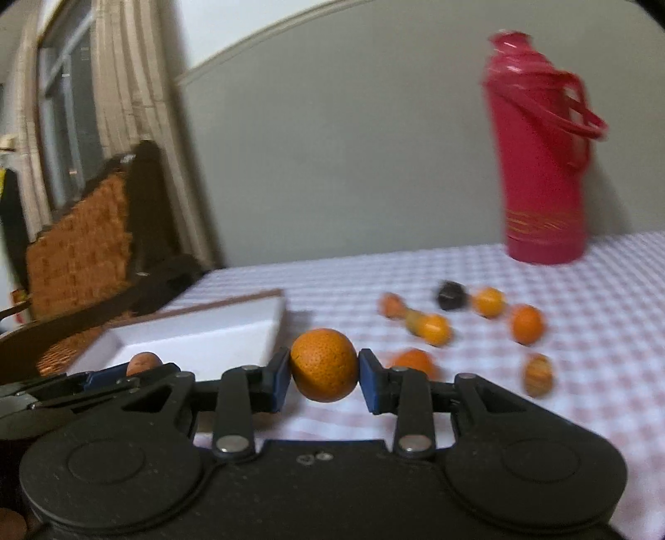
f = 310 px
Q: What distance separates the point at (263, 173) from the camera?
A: 677 mm.
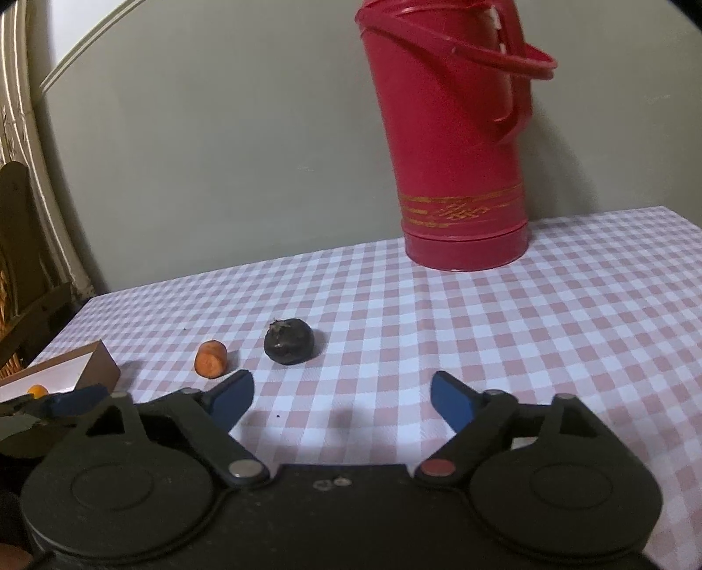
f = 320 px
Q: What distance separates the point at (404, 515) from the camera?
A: 45 mm.
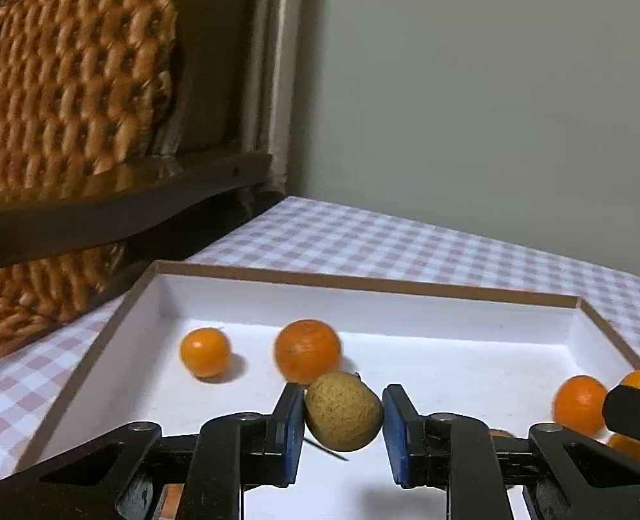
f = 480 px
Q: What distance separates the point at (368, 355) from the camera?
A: 325 mm.
